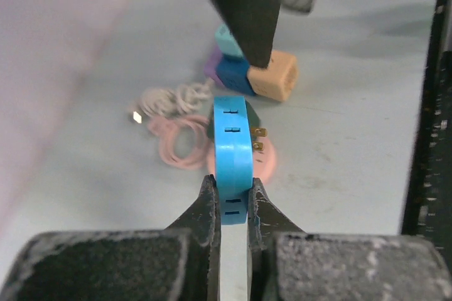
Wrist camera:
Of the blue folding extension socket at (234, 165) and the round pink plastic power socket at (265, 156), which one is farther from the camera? The round pink plastic power socket.
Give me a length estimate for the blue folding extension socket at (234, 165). ~6.5cm.
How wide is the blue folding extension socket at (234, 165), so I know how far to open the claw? ~1.6cm.
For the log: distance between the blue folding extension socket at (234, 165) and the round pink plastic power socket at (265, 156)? ~26.9cm.
